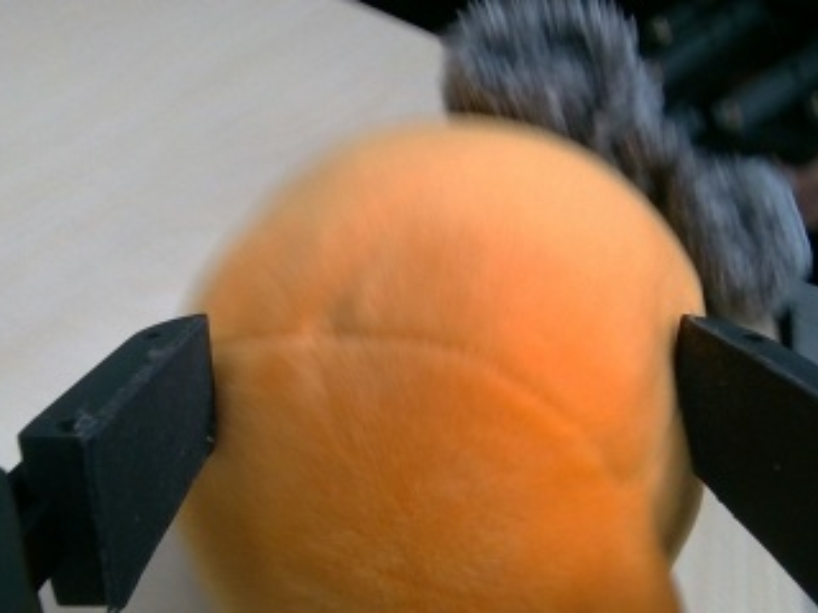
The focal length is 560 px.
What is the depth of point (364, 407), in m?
0.081
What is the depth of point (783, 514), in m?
0.071
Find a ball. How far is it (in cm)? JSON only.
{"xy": [438, 384], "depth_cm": 7.9}
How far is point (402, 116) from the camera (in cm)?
33.5
